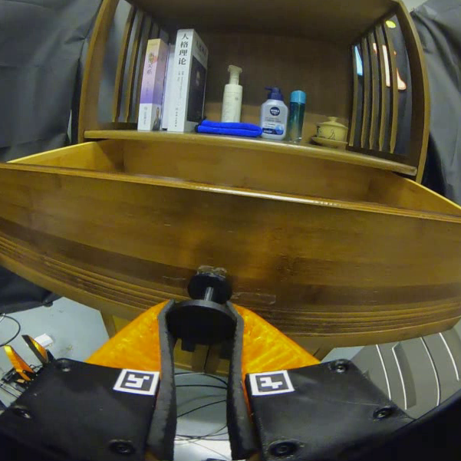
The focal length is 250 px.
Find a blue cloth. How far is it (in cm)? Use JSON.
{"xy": [229, 128], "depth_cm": 50.2}
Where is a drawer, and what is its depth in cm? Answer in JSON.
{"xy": [239, 250], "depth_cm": 14.4}
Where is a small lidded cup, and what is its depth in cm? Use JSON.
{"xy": [330, 130], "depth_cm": 51.7}
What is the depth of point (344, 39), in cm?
46.5
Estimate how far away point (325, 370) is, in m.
0.061
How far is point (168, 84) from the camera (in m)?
0.470
